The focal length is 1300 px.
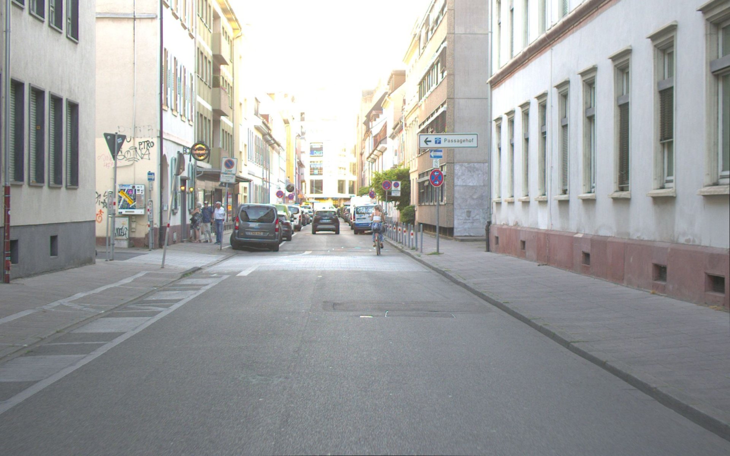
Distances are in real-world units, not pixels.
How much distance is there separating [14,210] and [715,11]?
13.1 m

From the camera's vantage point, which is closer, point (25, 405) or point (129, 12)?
point (25, 405)

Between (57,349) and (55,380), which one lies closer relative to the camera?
(55,380)

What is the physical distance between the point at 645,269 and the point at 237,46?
47734 mm

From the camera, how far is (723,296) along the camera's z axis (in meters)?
18.5

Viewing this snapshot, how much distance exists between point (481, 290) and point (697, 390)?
14433mm

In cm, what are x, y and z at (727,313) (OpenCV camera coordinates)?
(496, 122, 1771)

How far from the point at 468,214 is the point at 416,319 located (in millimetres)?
43317

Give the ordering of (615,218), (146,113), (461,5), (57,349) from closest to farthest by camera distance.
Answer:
(57,349), (615,218), (146,113), (461,5)

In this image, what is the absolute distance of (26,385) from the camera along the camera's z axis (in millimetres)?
11683

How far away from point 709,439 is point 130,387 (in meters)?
5.02

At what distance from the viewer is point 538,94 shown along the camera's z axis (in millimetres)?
36260

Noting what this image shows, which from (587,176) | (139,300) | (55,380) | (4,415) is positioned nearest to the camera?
(4,415)

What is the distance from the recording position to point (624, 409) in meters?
10.5

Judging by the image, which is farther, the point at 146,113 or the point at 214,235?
the point at 214,235

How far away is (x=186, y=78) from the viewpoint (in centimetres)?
5066

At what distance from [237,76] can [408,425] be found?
2574 inches

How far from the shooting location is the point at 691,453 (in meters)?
8.43

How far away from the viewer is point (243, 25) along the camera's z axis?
3026 inches

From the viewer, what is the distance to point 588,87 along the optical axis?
28.8 meters

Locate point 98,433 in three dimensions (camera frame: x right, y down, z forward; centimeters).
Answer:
(-184, 146, 909)

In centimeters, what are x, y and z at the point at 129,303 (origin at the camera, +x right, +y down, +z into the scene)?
(-406, 139, 2264)

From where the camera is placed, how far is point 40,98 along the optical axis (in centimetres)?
2625
